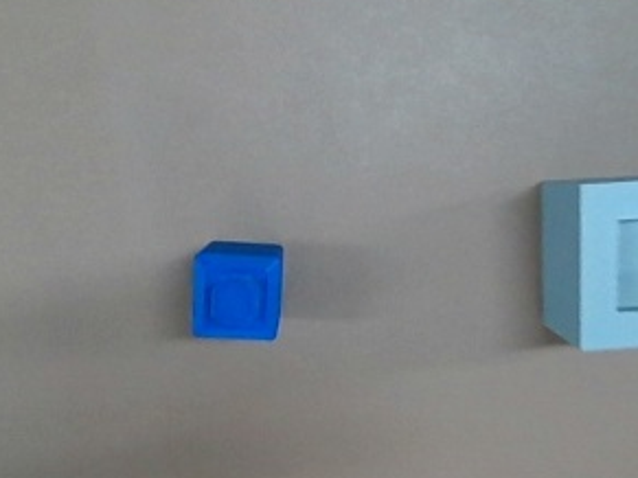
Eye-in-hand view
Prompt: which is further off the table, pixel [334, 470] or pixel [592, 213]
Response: Pixel [592, 213]

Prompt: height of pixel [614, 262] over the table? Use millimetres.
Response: 80 mm

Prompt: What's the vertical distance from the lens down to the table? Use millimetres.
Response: 526 mm

